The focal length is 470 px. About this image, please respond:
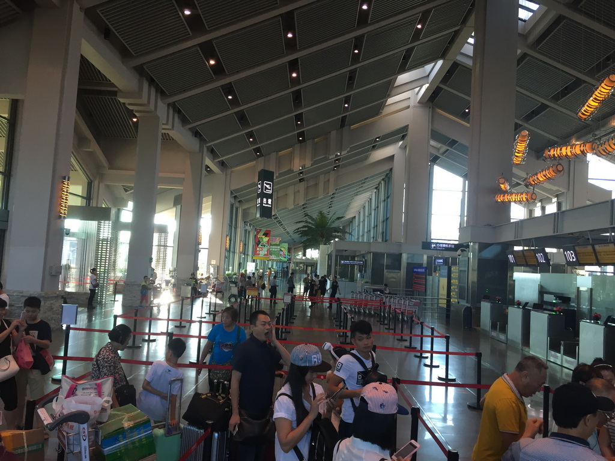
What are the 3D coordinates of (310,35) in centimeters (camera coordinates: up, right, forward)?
(778, 13, 1889)

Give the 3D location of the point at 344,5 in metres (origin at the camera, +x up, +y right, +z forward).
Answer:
(8.44, 1.38, 17.78)

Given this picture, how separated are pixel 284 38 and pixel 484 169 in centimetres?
970

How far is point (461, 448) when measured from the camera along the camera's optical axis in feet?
19.2

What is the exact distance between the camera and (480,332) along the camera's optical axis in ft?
59.5

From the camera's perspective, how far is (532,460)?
2.55 metres

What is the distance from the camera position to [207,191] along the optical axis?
33.2 metres

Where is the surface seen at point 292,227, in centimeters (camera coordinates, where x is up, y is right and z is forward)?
(41, -225, 7275)

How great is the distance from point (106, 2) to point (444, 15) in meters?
15.3

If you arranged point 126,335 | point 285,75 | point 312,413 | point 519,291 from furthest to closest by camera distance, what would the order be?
point 285,75, point 519,291, point 126,335, point 312,413

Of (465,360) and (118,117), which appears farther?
(118,117)

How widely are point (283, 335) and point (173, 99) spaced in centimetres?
1163

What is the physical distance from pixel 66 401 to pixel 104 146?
2645cm

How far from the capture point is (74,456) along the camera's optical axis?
3385mm

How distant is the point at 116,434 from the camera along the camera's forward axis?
3404 millimetres

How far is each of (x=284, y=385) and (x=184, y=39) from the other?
15.6 m

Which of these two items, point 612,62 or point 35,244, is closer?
point 35,244

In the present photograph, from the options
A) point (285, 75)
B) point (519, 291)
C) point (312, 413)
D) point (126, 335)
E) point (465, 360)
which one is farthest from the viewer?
point (285, 75)

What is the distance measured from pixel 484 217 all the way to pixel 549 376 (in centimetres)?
1000

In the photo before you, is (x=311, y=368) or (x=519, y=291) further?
(x=519, y=291)

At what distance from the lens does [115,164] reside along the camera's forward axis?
1077 inches

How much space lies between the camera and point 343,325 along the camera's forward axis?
59.2 ft

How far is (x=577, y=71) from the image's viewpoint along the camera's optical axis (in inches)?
892
